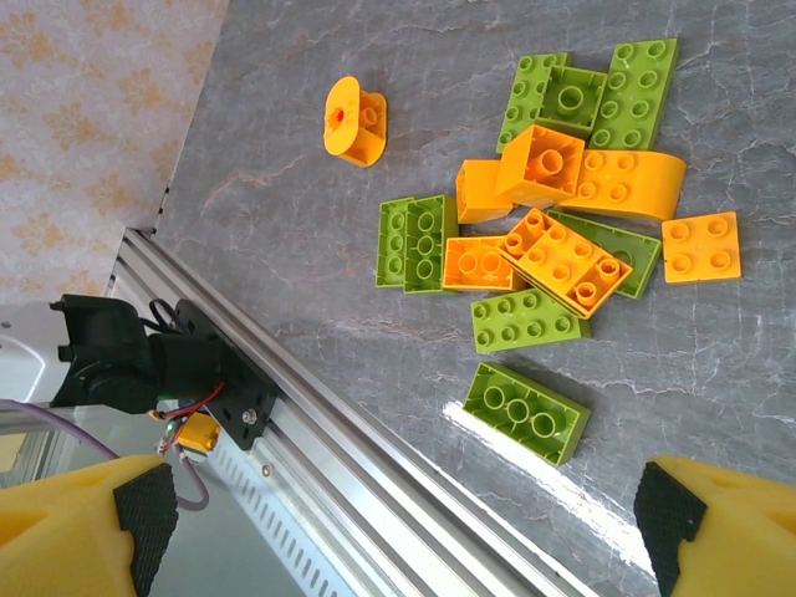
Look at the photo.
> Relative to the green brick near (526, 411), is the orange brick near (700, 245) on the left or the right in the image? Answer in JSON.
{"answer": "right"}
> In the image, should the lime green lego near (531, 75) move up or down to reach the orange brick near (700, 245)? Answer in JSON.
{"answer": "down"}
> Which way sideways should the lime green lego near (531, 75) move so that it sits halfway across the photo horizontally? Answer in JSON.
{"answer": "left"}
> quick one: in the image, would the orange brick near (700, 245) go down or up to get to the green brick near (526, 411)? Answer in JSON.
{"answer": "down"}
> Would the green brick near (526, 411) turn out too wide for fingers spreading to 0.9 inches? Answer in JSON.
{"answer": true}
